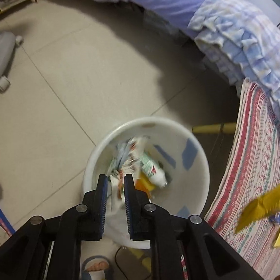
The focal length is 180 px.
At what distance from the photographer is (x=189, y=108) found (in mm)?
649

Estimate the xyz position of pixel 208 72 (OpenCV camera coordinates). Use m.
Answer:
(0.389, -0.364, 0.758)

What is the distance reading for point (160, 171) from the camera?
13.07 inches

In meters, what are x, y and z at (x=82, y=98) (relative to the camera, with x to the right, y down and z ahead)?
(-0.205, -0.153, 0.529)

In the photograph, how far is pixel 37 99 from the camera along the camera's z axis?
0.480m

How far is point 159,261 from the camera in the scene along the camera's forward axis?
4.3 centimetres

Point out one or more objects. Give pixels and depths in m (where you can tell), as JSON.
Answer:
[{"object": "tiled floor", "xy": [62, 74], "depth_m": 0.529}, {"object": "crumpled printed wrapper", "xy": [116, 191]}, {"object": "round white plastic bin", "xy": [198, 171], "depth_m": 0.238}]

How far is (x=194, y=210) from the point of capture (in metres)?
0.225

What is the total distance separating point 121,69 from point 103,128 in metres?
0.276

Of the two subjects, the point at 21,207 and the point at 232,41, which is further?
the point at 21,207

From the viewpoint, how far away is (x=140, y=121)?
0.207m

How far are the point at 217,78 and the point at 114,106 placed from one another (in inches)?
24.61

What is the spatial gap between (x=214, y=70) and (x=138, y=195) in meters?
0.909

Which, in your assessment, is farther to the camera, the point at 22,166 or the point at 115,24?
the point at 115,24

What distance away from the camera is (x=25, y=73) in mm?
481

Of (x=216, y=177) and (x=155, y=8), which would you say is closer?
(x=155, y=8)

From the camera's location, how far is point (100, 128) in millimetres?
521

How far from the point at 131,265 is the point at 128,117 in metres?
0.553
